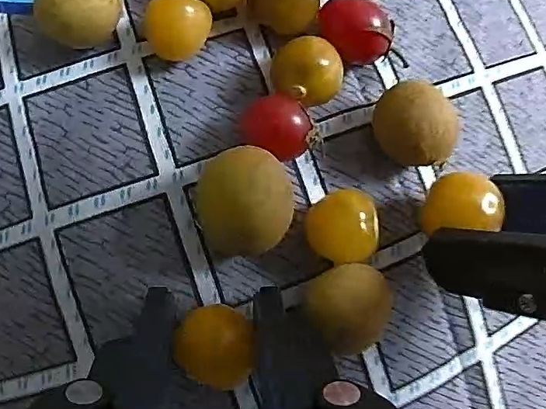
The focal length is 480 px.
If something is placed just left of the red tomato at 354,25 in the picture, is it on the side of the red tomato at 354,25 that faces the fruit at 241,199?

yes

If the red tomato at 354,25 were exchanged with the fruit at 241,199, would the red tomato at 354,25 have to travel leftward in the camera's view?

yes

